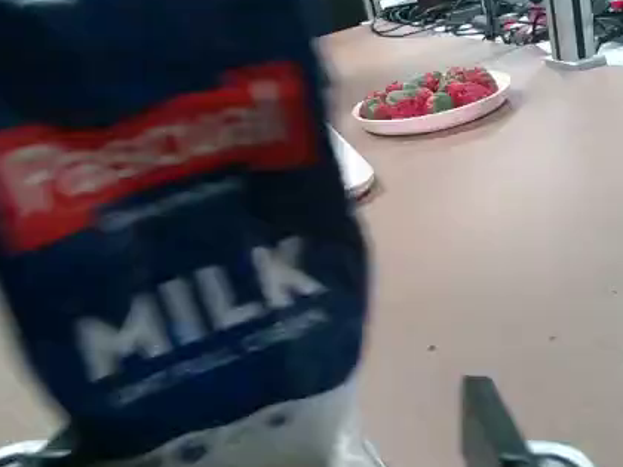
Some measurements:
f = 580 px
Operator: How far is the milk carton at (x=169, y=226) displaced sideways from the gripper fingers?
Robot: 0.7in left
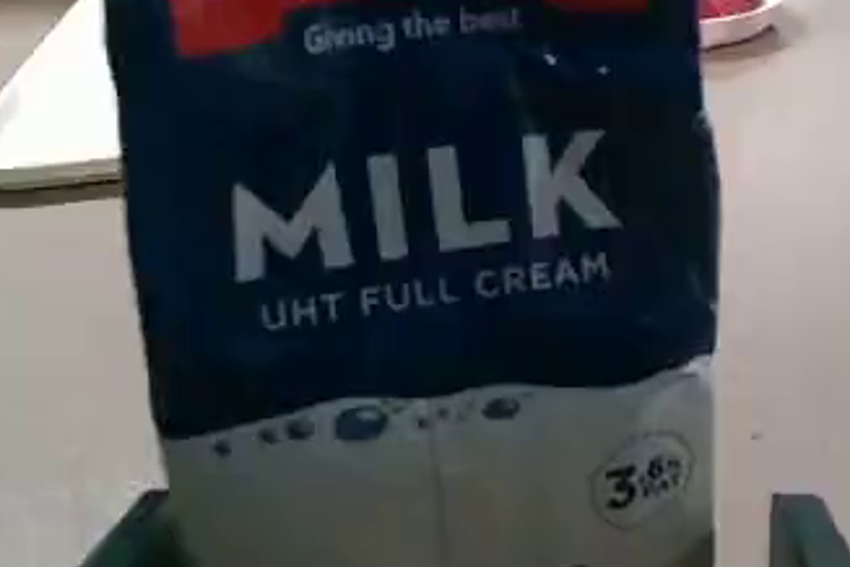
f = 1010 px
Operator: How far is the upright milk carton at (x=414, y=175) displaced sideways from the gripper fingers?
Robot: 0.2in left
